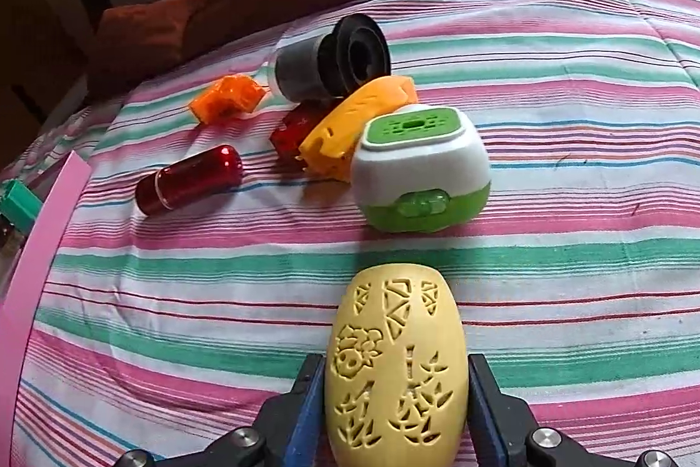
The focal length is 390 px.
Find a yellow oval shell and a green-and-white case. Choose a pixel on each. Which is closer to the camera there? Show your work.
Yellow oval shell: at (395, 391), depth ~ 9.6 cm
Green-and-white case: at (420, 175), depth ~ 12.3 cm
Comparison: 9.6 < 12.3
Closer: yellow oval shell
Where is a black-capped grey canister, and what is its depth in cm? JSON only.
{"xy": [334, 66], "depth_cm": 18.7}
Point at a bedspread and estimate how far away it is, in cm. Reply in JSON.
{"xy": [647, 294], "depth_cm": 12.5}
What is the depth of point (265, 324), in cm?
15.4
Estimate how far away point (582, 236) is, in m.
0.14
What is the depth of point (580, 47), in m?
0.21
